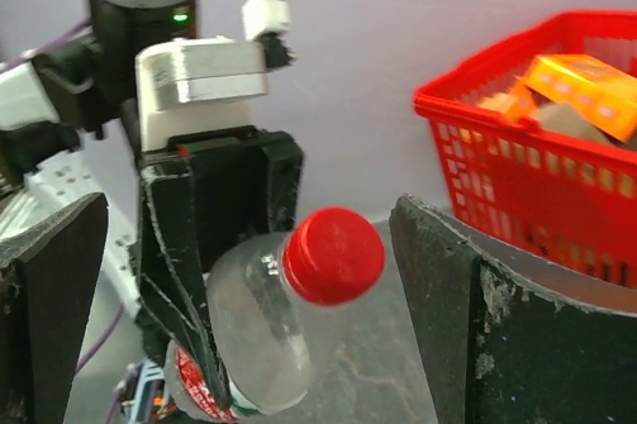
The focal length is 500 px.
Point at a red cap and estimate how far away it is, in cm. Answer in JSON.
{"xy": [334, 252], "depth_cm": 16.5}
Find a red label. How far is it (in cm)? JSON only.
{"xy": [194, 382], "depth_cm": 28.0}
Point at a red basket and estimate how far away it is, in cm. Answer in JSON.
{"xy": [574, 201], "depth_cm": 46.0}
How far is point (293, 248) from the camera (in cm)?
17.4
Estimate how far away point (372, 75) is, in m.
0.741
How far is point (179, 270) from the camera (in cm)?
24.1
